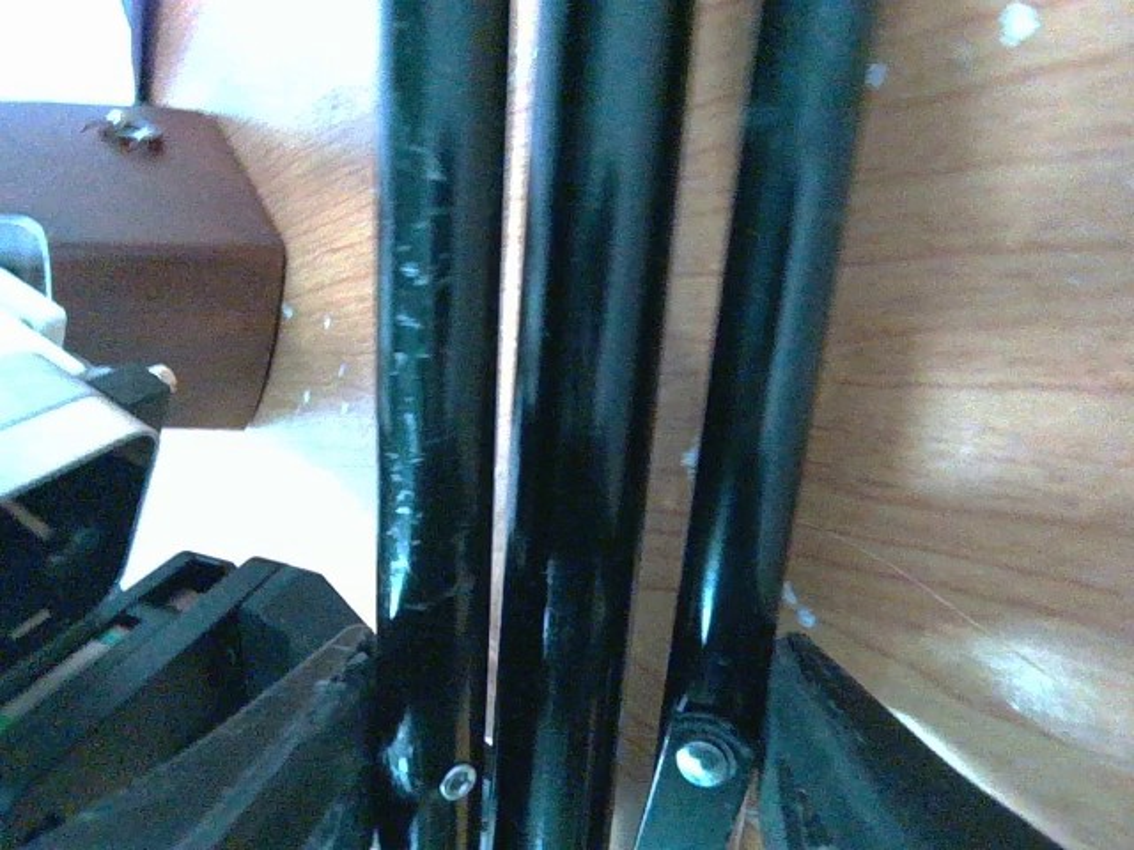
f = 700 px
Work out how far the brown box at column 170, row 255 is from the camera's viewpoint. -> 0.213 metres
